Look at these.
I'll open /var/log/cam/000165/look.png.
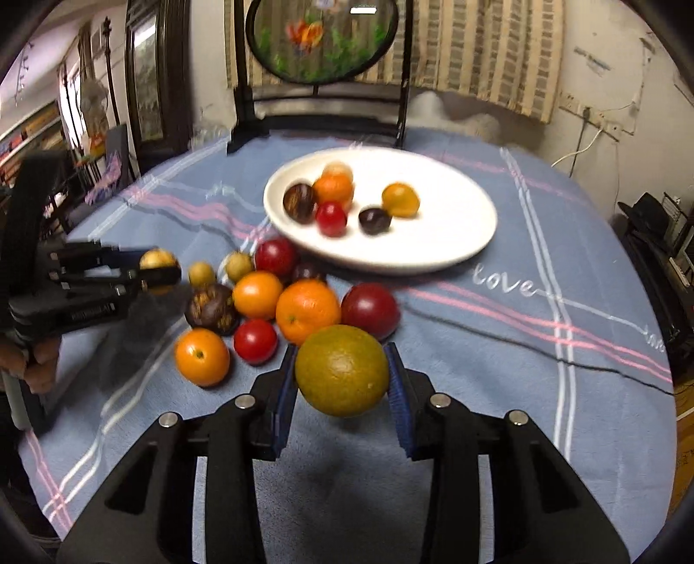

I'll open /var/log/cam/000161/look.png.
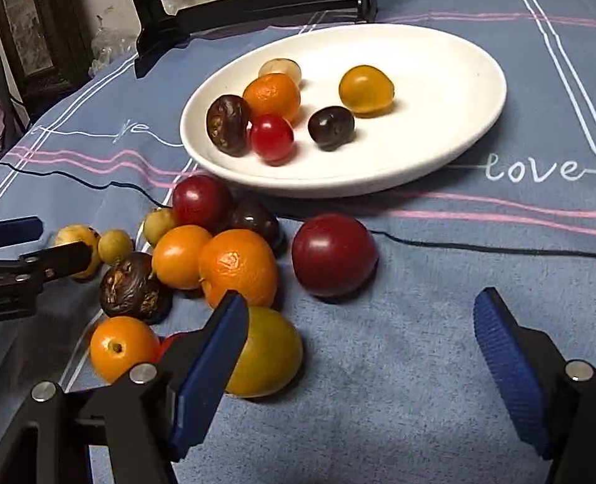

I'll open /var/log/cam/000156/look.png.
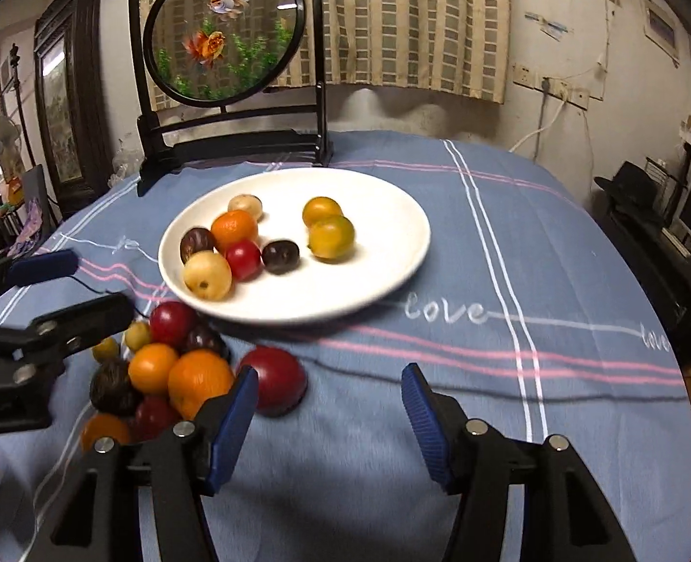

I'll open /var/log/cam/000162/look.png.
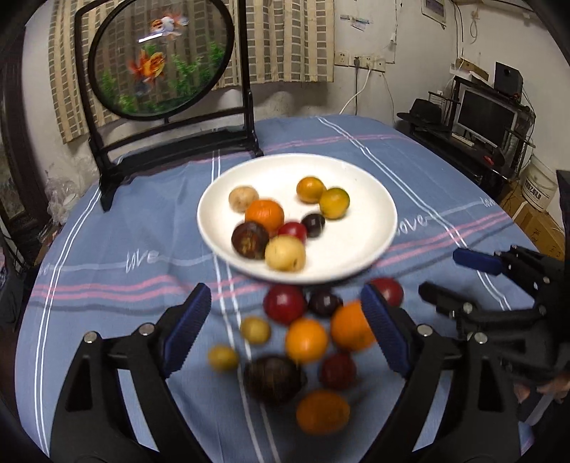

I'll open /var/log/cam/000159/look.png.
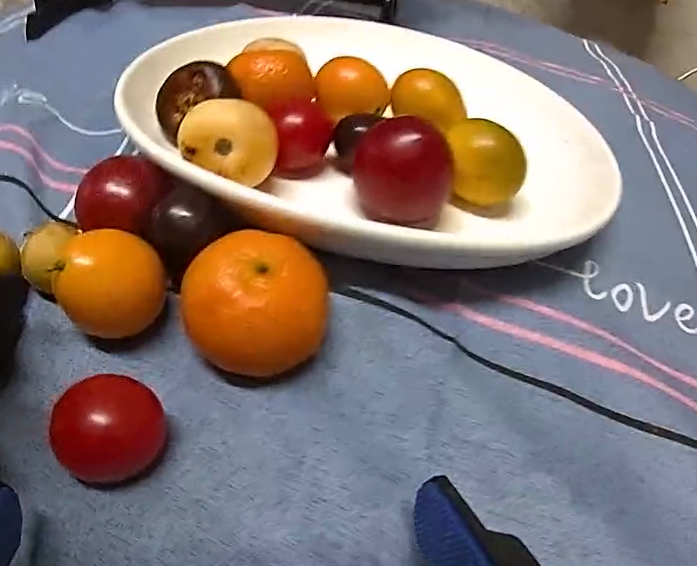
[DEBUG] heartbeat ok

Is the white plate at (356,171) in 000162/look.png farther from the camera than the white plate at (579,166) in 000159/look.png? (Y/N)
Y

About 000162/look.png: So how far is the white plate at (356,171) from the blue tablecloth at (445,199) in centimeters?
17.2

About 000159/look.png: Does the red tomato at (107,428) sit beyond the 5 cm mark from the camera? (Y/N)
Y

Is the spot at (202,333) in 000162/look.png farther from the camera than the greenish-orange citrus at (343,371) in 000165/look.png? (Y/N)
Y

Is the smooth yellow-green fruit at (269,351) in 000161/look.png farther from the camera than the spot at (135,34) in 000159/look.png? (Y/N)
N

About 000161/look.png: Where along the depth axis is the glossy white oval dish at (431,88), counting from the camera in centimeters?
28.3

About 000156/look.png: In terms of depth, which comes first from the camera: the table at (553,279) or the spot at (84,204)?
table at (553,279)

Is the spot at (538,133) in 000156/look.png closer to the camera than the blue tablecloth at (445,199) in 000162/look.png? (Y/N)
N

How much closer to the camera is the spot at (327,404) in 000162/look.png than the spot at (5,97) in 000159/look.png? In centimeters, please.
14.7

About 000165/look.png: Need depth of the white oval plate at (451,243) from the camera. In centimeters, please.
24.8

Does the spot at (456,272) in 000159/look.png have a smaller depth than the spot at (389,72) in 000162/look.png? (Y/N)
Y

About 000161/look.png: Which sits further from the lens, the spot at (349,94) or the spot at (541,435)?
spot at (349,94)

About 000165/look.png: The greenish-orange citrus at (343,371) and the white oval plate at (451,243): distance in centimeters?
20.3

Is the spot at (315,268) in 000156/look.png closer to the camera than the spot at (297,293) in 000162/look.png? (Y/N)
N

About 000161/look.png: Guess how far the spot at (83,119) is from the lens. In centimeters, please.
43.5

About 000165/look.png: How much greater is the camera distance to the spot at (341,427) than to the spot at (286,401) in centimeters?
5.7

